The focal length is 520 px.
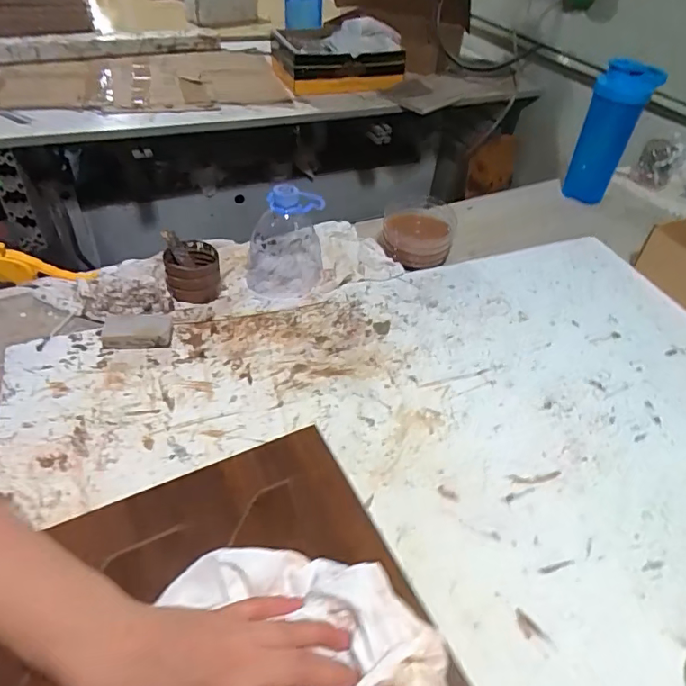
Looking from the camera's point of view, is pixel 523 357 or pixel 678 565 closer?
pixel 678 565

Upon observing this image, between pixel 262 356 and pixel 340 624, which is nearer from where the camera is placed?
pixel 340 624

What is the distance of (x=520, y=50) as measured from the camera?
1.400 m

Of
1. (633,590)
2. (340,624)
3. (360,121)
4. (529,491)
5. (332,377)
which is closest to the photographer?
(340,624)

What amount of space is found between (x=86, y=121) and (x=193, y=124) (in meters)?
0.215

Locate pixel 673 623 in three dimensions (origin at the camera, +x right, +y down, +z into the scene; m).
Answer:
(0.264, 0.222, 0.412)

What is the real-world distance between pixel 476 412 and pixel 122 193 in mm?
1397

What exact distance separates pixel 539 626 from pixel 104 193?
62.67 inches

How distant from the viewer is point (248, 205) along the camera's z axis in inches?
66.13

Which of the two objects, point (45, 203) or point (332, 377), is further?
point (45, 203)

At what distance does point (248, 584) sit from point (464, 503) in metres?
0.208

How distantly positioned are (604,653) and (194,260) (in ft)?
1.882

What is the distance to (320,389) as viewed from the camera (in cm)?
56.2

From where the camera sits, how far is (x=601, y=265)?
0.759 meters

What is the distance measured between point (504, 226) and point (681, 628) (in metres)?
0.634

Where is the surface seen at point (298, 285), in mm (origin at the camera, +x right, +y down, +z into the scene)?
(-58, -77, 683)

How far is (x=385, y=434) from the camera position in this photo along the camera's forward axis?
525 mm

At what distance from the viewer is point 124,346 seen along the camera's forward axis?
1.918 feet

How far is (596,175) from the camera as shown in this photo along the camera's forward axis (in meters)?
0.892

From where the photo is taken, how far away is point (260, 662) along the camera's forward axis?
31.6cm

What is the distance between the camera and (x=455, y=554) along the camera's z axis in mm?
439

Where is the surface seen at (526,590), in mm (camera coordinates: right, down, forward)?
(149, 199, 422)

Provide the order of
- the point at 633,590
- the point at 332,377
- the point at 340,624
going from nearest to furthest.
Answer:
the point at 340,624 < the point at 633,590 < the point at 332,377
